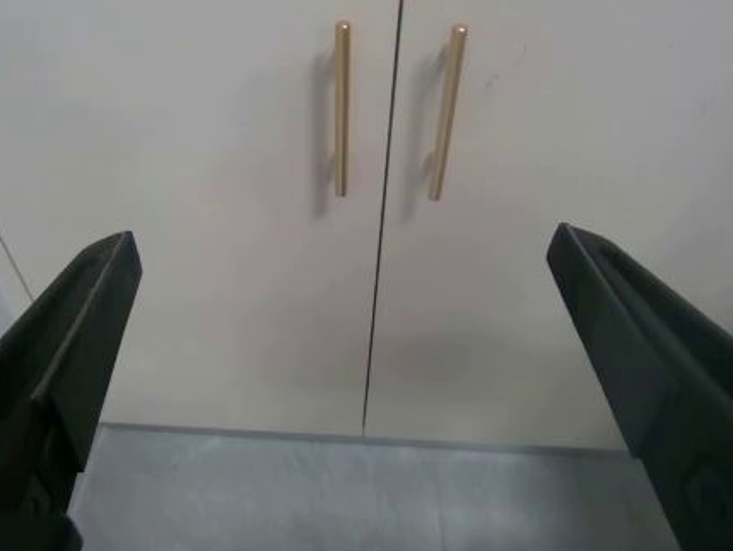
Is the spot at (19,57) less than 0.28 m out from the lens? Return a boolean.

False

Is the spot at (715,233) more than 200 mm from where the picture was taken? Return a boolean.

True

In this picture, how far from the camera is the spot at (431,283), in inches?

About 22.4 in

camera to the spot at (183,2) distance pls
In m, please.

About 0.367 m

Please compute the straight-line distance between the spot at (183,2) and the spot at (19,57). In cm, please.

About 13.8 cm

